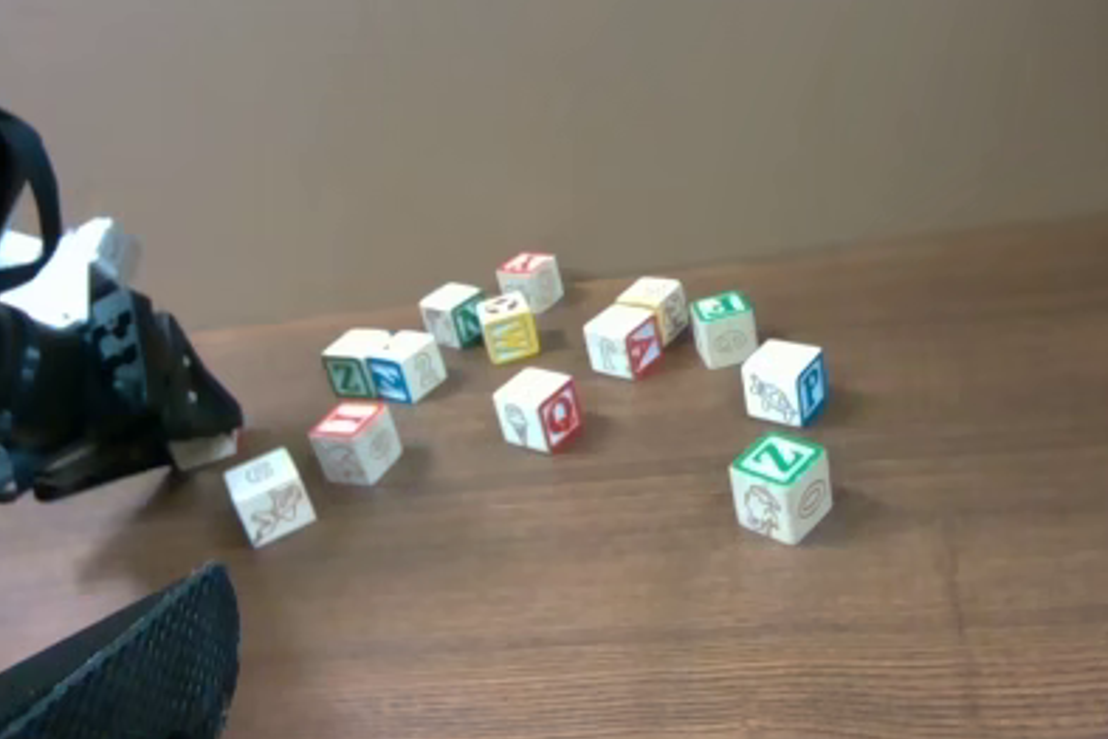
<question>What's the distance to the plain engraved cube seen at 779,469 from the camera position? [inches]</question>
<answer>14.6 inches</answer>
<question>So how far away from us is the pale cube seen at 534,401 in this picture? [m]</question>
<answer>0.456 meters</answer>
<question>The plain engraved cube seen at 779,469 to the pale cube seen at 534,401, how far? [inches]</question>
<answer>5.6 inches</answer>
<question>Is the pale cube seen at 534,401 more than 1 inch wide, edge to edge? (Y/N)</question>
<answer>Y</answer>
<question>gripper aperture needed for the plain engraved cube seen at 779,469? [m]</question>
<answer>0.039 meters</answer>
